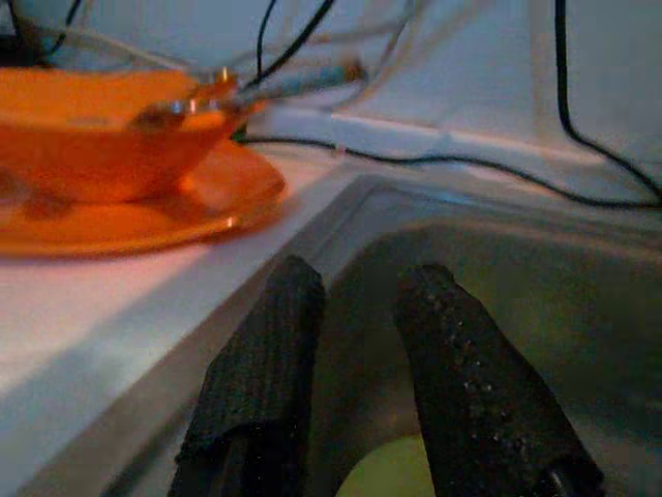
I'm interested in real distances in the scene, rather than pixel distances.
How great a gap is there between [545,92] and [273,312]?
0.34 meters

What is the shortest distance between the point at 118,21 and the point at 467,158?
0.39 meters

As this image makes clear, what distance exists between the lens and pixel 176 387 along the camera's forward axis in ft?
0.45

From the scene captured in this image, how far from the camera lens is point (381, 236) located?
267 mm

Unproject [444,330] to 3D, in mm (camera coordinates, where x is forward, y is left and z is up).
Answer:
(75, -21, -16)

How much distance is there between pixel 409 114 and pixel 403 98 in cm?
1.5

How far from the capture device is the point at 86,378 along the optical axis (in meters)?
0.14

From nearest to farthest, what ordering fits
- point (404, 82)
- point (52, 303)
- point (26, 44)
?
point (52, 303) → point (404, 82) → point (26, 44)

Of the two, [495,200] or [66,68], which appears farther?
[66,68]

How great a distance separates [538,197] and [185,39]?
367 mm

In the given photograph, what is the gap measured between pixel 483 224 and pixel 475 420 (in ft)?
0.84

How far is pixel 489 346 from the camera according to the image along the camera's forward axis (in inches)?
2.75

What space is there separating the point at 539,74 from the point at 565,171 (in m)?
0.08

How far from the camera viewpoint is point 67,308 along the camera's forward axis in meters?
0.17

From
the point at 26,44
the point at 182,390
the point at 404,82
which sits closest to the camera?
the point at 182,390

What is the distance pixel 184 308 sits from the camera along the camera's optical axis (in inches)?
6.87

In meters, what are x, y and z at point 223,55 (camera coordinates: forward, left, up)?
(0.404, 0.101, 0.185)

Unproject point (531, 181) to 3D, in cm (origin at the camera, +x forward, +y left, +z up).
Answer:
(35.4, -17.6, 5.4)

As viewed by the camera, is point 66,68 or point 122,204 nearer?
point 122,204

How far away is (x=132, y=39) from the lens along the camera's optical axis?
1.436 feet

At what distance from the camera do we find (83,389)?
13.2 cm

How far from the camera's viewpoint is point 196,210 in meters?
0.25

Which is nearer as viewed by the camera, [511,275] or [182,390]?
[182,390]
